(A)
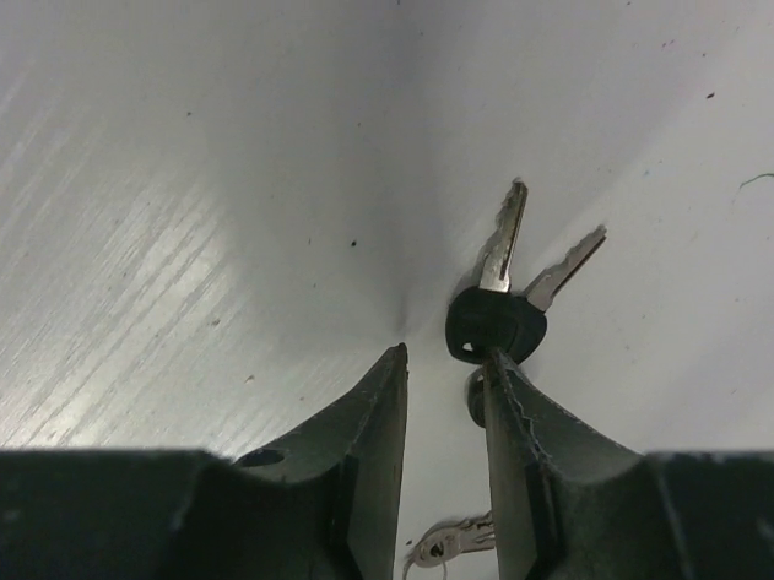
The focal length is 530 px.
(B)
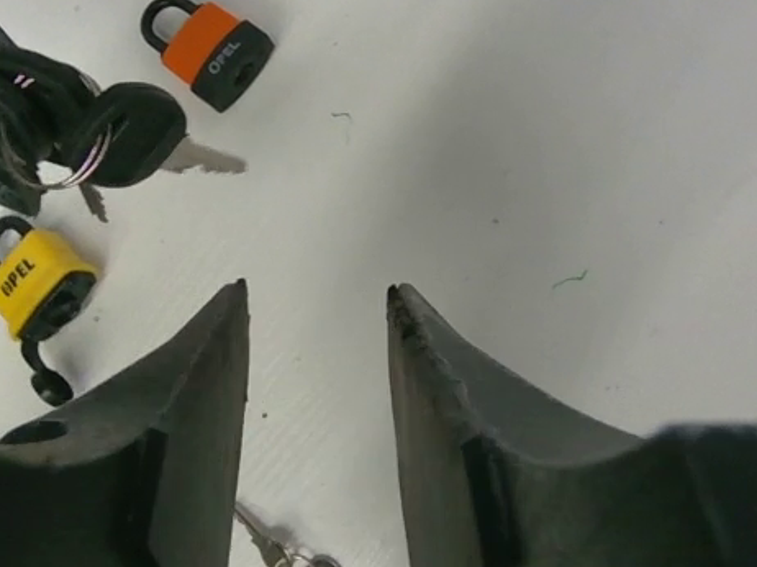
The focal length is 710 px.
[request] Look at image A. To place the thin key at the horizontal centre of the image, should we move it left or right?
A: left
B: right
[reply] A
